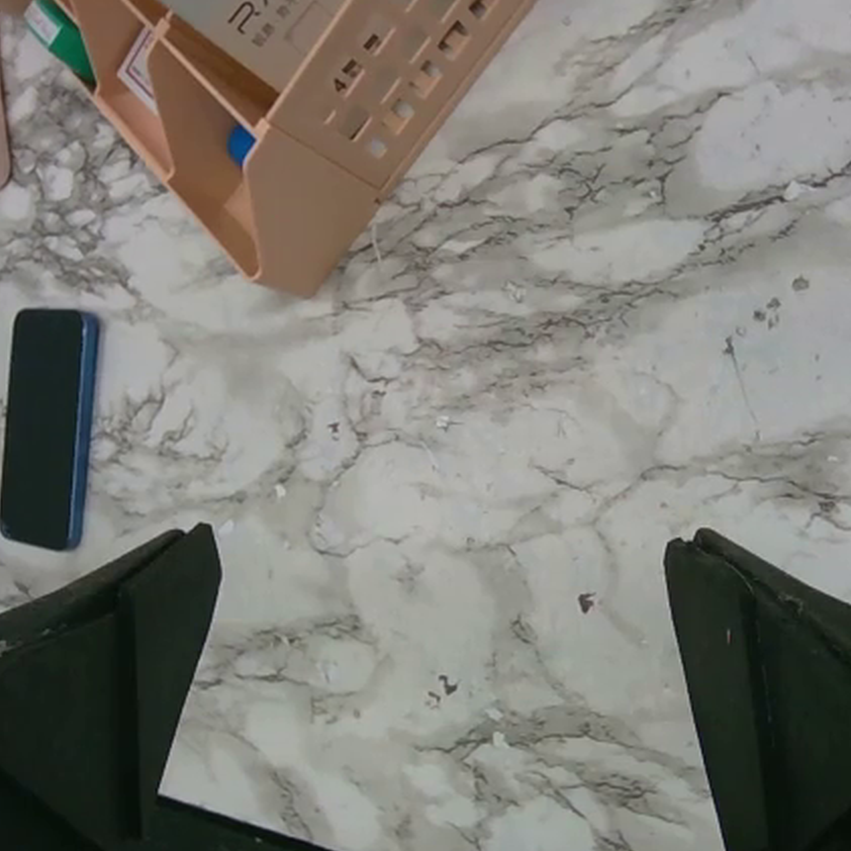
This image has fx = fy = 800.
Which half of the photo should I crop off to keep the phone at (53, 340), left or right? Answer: right
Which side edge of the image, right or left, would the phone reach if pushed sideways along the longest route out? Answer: right
